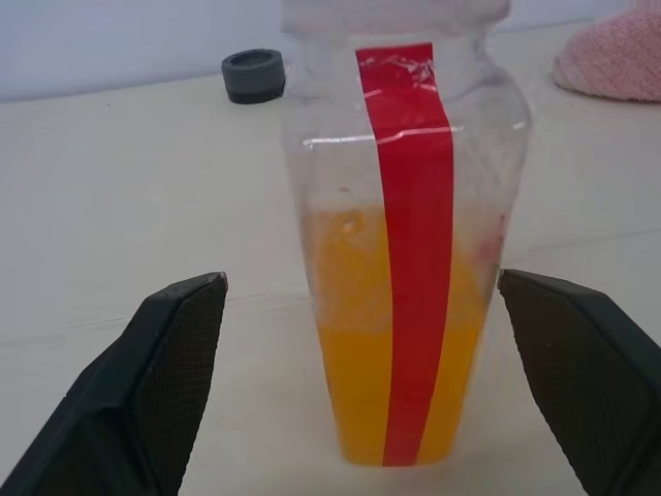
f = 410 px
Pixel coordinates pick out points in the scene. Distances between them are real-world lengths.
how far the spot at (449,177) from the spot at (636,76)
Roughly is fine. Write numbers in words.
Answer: thirty-three centimetres
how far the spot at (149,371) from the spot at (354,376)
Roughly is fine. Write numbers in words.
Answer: five centimetres
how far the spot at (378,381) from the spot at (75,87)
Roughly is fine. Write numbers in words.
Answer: fifty centimetres
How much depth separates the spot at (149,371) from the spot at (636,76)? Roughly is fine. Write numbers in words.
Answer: twenty-four centimetres
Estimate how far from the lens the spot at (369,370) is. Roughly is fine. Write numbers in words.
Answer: ten centimetres
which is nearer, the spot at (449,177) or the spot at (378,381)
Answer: the spot at (449,177)
